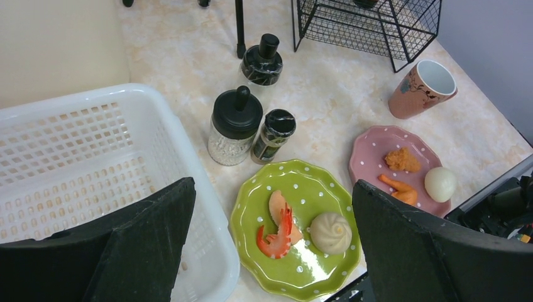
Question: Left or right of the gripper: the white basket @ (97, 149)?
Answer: left

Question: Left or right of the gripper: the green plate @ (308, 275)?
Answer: right

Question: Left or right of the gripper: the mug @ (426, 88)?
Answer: right

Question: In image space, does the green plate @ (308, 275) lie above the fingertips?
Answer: No.

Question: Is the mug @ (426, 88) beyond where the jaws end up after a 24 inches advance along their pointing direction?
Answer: No.

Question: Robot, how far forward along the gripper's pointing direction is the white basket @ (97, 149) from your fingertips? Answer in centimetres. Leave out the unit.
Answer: 14.5

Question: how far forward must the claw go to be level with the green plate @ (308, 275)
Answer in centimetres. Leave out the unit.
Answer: 2.7

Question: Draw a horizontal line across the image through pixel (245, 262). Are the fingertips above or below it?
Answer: Above.

